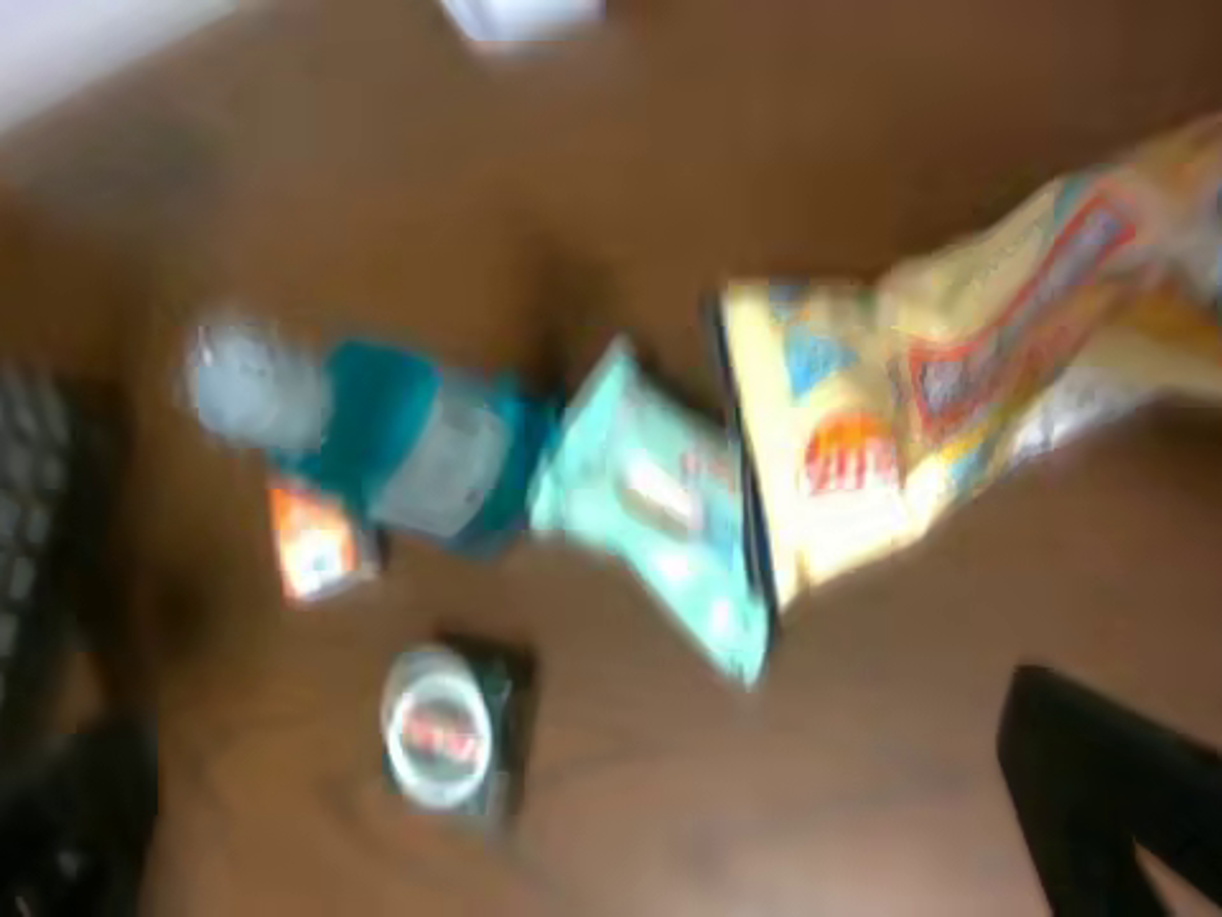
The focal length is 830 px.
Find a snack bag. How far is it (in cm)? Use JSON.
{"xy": [324, 546], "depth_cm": 41.5}
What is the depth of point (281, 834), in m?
0.42
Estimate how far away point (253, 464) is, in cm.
49.7
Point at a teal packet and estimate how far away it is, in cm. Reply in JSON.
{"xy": [635, 487], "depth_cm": 33.5}
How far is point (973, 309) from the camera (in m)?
0.28
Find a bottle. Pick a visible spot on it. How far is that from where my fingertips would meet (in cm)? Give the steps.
Where the fingertips would meet: at (555, 758), depth ≈ 9.5 cm
Bottle: at (408, 436), depth ≈ 31.0 cm
Forward = object depth − fingertip depth = 31.0 − 9.5 = 21.5 cm
Right of the fingertips ≈ -5.6 cm
Down from the fingertips ≈ -4.2 cm
Straight-line distance = √(forward² + right² + down²) = √(21.5² + (-5.6)² + (-4.2)²) = 22.6 cm
